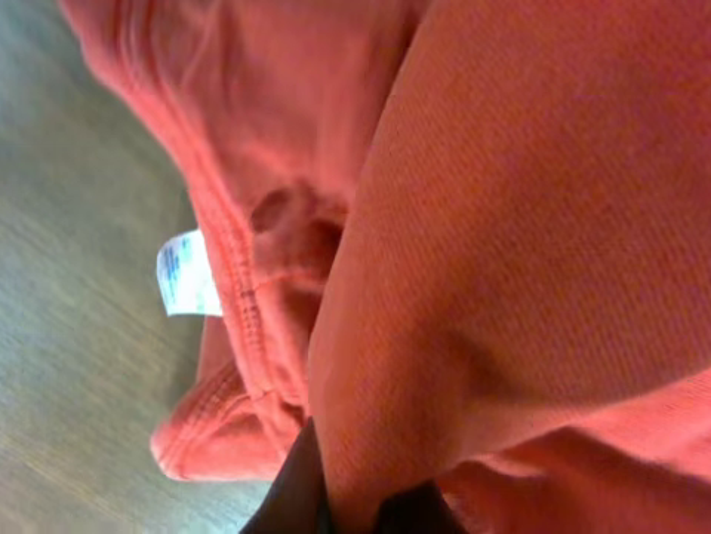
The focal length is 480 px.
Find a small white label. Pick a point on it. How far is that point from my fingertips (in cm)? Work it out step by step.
Where the fingertips would meet: pixel (350, 442), depth ≈ 9.5 cm
Small white label: pixel (185, 281), depth ≈ 17.1 cm
Forward = object depth - fingertip depth = 17.1 - 9.5 = 7.6 cm
Right of the fingertips ≈ -5.9 cm
Down from the fingertips ≈ -2.9 cm
Straight-line distance = √(forward² + right² + down²) = √(7.6² + (-5.9)² + (-2.9)²) = 10.0 cm
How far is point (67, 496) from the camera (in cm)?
22.2
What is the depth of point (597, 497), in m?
0.178
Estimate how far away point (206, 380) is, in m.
0.187
